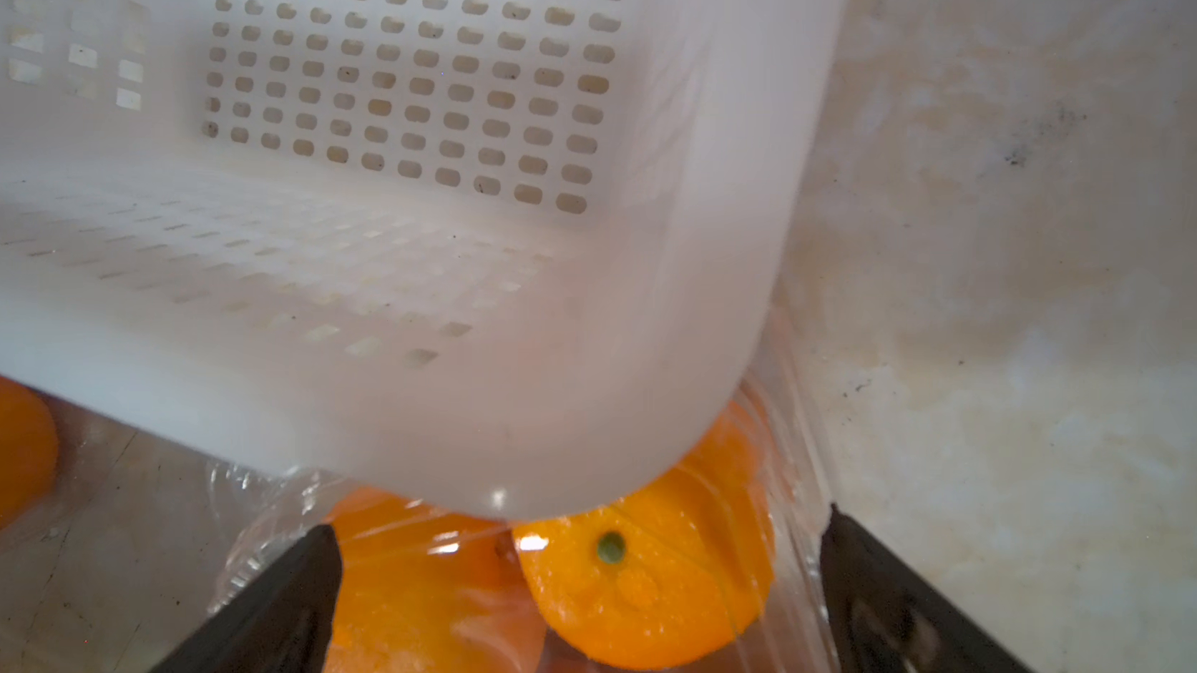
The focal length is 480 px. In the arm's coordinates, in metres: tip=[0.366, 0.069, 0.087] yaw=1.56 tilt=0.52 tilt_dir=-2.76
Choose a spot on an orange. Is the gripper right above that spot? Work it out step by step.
Orange: pixel (652, 572)
Spot straight below the gripper: (591, 504)
Offset right in the picture ≈ 0.014 m
Offset up in the picture ≈ -0.015 m
Picture right, in the arm's axes = (cos(yaw), sin(yaw)) = (cos(1.56), sin(1.56)) = (0.011, 1.000)
Picture up, in the arm's axes = (-sin(yaw), cos(yaw)) = (-1.000, 0.011)
Move = offset right × picture right + offset up × picture up = 0.014 × (0.011, 1.000) + (-0.015) × (-1.000, 0.011) = (0.015, 0.014) m
Target = tip + move = (0.366, 0.069) + (0.015, 0.014) = (0.381, 0.083) m
Length of the move = √(0.015² + 0.014²) = 0.021 m
Lined up (within 0.02 m)? 0.021 ≥ 0.02, so no
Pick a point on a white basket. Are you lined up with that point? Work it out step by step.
White basket: pixel (342, 158)
Spot straight below the gripper: (591, 504)
Offset right in the picture ≈ -0.115 m
Offset up in the picture ≈ 0.100 m
Picture right, in the arm's axes = (cos(yaw), sin(yaw)) = (cos(1.56), sin(1.56)) = (0.011, 1.000)
Picture up, in the arm's axes = (-sin(yaw), cos(yaw)) = (-1.000, 0.011)
Move = offset right × picture right + offset up × picture up = -0.115 × (0.011, 1.000) + 0.100 × (-1.000, 0.011) = (-0.101, -0.114) m
Target = tip + move = (0.366, 0.069) + (-0.101, -0.114) = (0.265, -0.045) m
Length of the move = √((-0.101)² + (-0.114)²) = 0.152 m
Lined up (within 0.02 m)? 0.152 ≥ 0.02, so no
